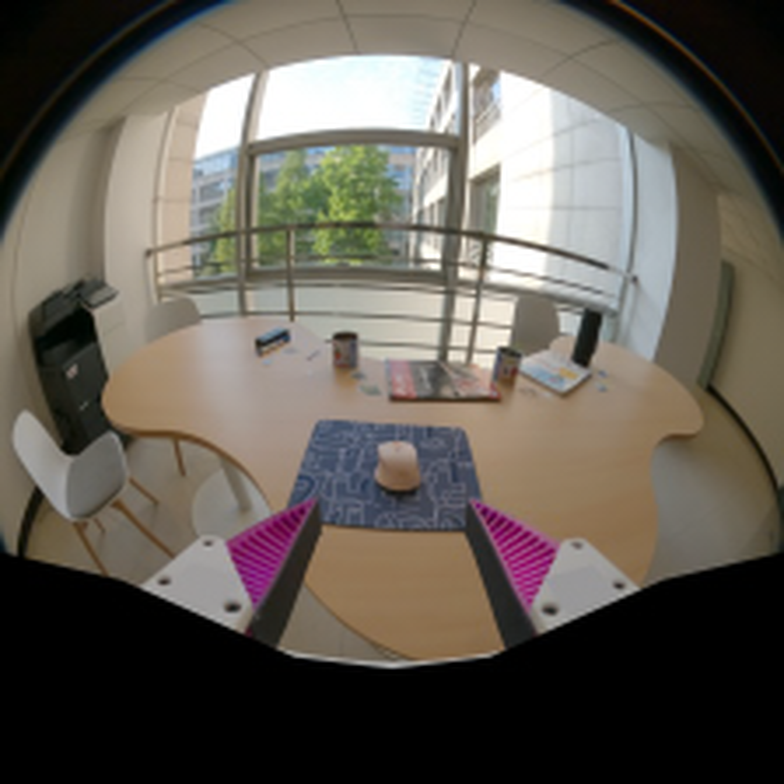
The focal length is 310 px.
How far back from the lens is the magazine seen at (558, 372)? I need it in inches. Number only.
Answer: 34.3
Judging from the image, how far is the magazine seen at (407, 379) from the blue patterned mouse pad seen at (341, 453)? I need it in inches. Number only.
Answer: 12.2
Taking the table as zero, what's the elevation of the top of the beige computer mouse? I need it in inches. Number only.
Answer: 1.9
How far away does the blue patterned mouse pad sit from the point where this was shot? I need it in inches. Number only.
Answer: 21.1
